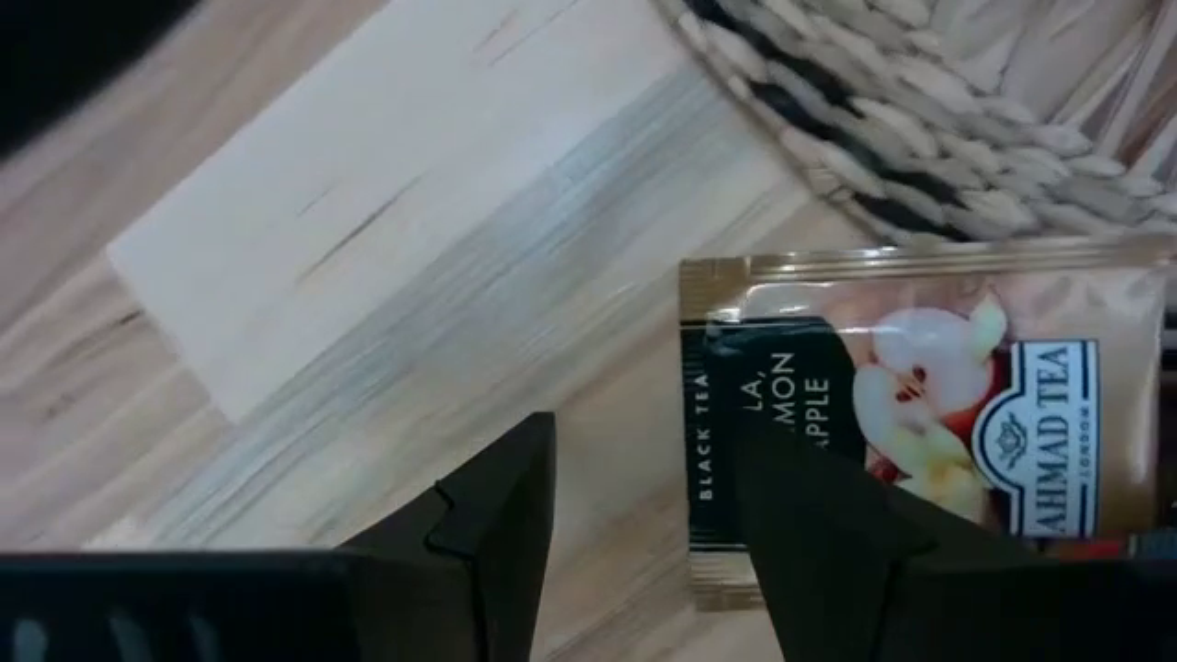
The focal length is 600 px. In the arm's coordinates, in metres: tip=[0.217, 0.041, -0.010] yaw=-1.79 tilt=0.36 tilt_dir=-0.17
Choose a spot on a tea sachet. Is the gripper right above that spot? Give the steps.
Tea sachet: at (920, 433)
Where the gripper would land: (647, 440)
Gap right in the picture: about 0.047 m
Gap up in the picture: about 0.002 m
Picture right, in the arm's axes = (cos(yaw), sin(yaw)) = (cos(-1.79), sin(-1.79)) = (-0.217, -0.976)
Picture up, in the arm's axes = (-sin(yaw), cos(yaw)) = (0.976, -0.217)
Move = gap right * picture right + gap up * picture up = 0.047 * (-0.217, -0.976) + 0.002 * (0.976, -0.217) = (-0.008, -0.046) m
Goal = tip + move = (0.217, 0.041) + (-0.008, -0.046) = (0.209, -0.005) m
Length of the move = sqrt((-0.008)^2 + (-0.046)^2) = 0.047 m
Lined up (within 0.02 m)? 0.047 >= 0.02, so no
